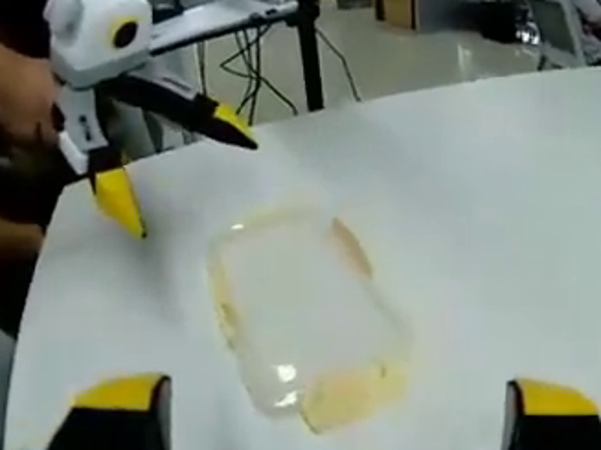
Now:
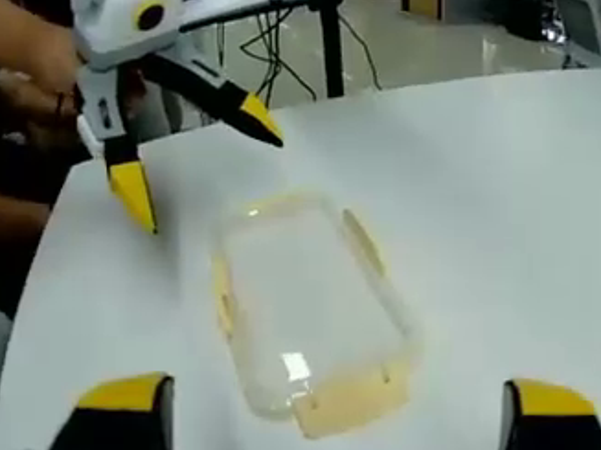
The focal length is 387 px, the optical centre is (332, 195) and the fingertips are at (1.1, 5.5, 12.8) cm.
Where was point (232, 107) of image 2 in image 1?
[207, 117]
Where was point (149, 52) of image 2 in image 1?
[125, 71]
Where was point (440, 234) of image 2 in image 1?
[426, 236]
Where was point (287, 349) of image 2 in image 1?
[285, 351]
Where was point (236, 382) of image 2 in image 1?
[239, 385]
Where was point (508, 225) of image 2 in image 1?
[491, 224]
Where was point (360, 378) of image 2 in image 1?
[359, 374]
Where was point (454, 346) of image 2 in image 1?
[447, 340]
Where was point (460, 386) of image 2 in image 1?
[456, 378]
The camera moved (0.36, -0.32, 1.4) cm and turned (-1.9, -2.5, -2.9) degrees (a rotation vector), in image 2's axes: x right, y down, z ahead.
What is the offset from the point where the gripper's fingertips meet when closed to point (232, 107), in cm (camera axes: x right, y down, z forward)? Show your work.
Same point in image 1: (207, 117)
Lens distortion: small
Without the rotation = (207, 117) rotated by (1.9, 2.5, 2.9) degrees = (229, 99)
Disparity in y = 99 - 107 = -8 px, too small to triangulate
Depth by eye ~ 29.5 cm
Right of the camera ~ -8.0 cm
Down from the camera ~ -7.0 cm
From the fingertips = (right, down, depth) - fingertips = (-8.0, -7.0, 29.5) - (1.1, 5.5, 12.8) = (-9.1, -12.5, 16.7) cm
Between the fingers? no
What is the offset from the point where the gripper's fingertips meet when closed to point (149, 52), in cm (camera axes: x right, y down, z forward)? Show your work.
Same point in image 1: (125, 71)
Lens distortion: too large to triangulate
Depth by eye ~ 26.4 cm
Right of the camera ~ -14.3 cm
Down from the camera ~ -11.2 cm
From the fingertips = (right, down, depth) - fingertips = (-14.3, -11.2, 26.4) - (1.1, 5.5, 12.8) = (-15.4, -16.7, 13.6) cm
Between the fingers? no
